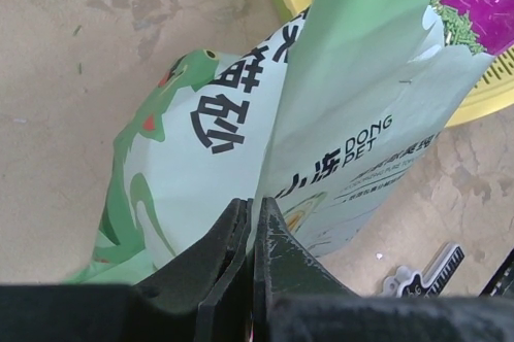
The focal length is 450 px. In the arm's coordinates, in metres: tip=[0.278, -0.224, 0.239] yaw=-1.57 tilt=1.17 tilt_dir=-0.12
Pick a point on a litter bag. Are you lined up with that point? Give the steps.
Litter bag: at (300, 123)
Spot straight below the gripper: (191, 249)
Error right in the image ≈ 0.010 m
Error up in the image ≈ 0.025 m
Image right, in the arm's axes = (cos(yaw), sin(yaw)) = (cos(-1.57), sin(-1.57)) = (0.001, -1.000)
Image up, in the arm's axes = (-sin(yaw), cos(yaw)) = (1.000, 0.001)
Move = error right × image right + error up × image up = 0.010 × (0.001, -1.000) + 0.025 × (1.000, 0.001) = (0.025, -0.010) m
Target = tip + move = (0.278, -0.224) + (0.025, -0.010) = (0.303, -0.234) m
Distance to move = √(0.025² + (-0.010)²) = 0.027 m
Lined up (within 0.02 m)? 0.027 ≥ 0.02, so no
